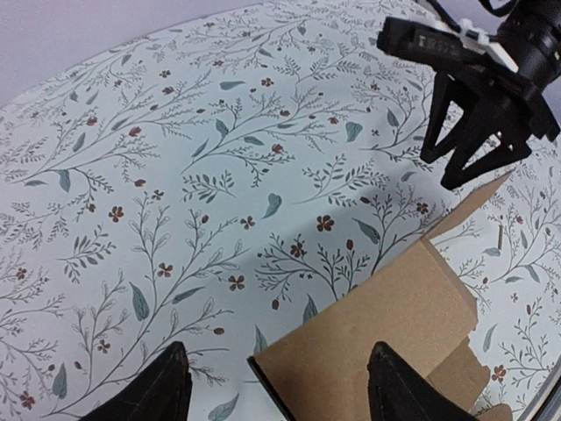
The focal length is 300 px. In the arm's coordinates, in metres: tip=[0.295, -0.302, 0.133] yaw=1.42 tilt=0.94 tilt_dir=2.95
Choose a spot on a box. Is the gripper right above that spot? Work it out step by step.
Box: pixel (414, 306)
Where the gripper would land: (274, 360)
Offset right in the image ~ 0.069 m
Offset up in the image ~ 0.022 m
Image right, in the arm's axes = (cos(yaw), sin(yaw)) = (cos(1.42), sin(1.42)) = (0.150, 0.989)
Image up, in the arm's axes = (-sin(yaw), cos(yaw)) = (-0.989, 0.150)
Move = offset right * image right + offset up * image up = 0.069 * (0.150, 0.989) + 0.022 * (-0.989, 0.150) = (-0.011, 0.072) m
New position = tip + move = (0.295, -0.302) + (-0.011, 0.072) = (0.284, -0.230) m
Length of the move = sqrt((-0.011)**2 + 0.072**2) = 0.073 m
Lined up (within 0.02 m)? 0.073 >= 0.02, so no
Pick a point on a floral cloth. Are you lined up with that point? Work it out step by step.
Floral cloth: pixel (213, 177)
Where the gripper would land: (274, 360)
Offset right in the image ~ -0.056 m
Offset up in the image ~ 0.162 m
Image right, in the arm's axes = (cos(yaw), sin(yaw)) = (cos(1.42), sin(1.42)) = (0.150, 0.989)
Image up, in the arm's axes = (-sin(yaw), cos(yaw)) = (-0.989, 0.150)
Move = offset right * image right + offset up * image up = -0.056 * (0.150, 0.989) + 0.162 * (-0.989, 0.150) = (-0.169, -0.031) m
New position = tip + move = (0.295, -0.302) + (-0.169, -0.031) = (0.126, -0.333) m
Length of the move = sqrt((-0.169)**2 + (-0.031)**2) = 0.172 m
Lined up (within 0.02 m)? 0.172 >= 0.02, so no
